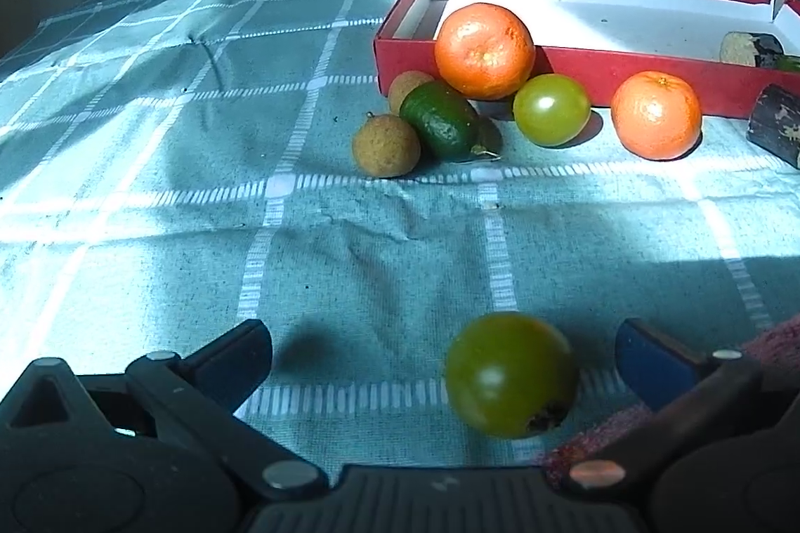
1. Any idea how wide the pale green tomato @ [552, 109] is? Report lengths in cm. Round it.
3 centimeters
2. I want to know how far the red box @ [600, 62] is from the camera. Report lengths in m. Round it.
0.25 meters
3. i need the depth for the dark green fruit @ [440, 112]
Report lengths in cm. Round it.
22 centimeters
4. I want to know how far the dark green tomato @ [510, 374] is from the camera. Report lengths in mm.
116 millimeters
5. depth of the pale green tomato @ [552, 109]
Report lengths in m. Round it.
0.23 meters
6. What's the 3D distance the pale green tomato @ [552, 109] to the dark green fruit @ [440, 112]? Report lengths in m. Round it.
0.05 meters
